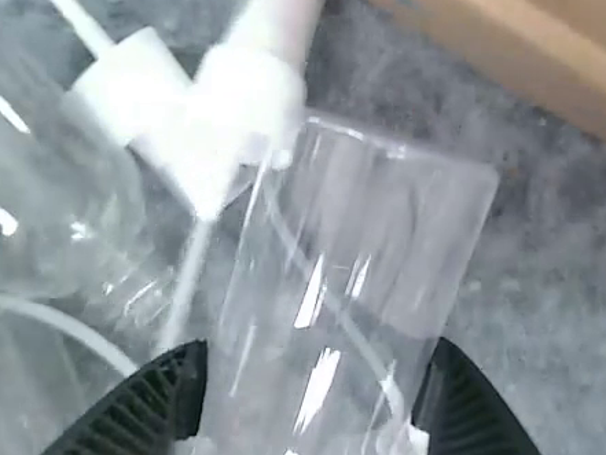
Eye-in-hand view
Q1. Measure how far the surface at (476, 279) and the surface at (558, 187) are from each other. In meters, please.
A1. Approximately 0.031 meters.

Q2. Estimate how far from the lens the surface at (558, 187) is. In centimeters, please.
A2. Approximately 15.9 centimeters.

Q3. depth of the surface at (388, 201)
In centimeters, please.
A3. Approximately 14.1 centimeters.

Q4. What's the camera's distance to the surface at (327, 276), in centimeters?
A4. Approximately 14.3 centimeters.

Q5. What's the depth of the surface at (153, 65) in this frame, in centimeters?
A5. Approximately 14.4 centimeters.

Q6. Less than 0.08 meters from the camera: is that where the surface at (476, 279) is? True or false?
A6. False.

